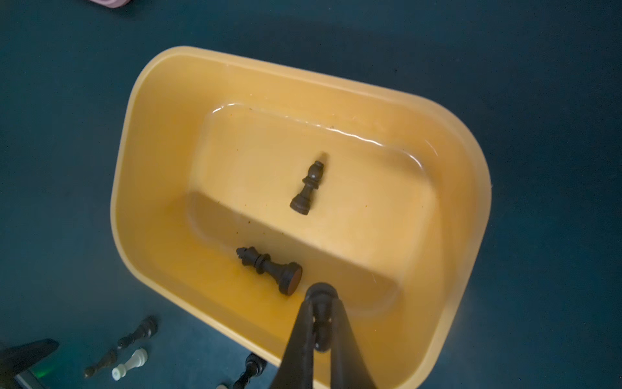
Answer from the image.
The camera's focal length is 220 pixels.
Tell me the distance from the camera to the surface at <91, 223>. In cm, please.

28.4 cm

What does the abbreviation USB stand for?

Universal Serial Bus

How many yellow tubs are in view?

There is one yellow tub.

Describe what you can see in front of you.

A yellow plastic tub with rounded corners sits on a dark blue-green surface, with dark chess pieces lying inside it. My gripper reaches in from the bottom of the view, with another dark piece at its tips. A few more chess pieces, dark and white, lie outside the tub at the lower left.

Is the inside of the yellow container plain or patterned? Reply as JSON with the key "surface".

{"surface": "plain"}

